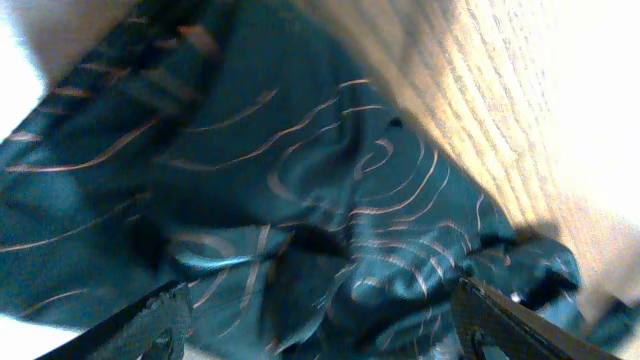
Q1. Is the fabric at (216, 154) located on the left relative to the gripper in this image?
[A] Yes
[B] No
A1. A

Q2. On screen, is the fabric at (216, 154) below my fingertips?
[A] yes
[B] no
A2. B

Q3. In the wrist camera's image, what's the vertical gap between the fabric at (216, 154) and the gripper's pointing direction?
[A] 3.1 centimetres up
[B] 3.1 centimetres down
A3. A

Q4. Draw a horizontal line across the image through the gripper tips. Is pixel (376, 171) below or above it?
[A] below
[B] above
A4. B

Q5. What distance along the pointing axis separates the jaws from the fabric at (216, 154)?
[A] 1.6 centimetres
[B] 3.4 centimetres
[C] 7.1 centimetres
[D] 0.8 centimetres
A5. B

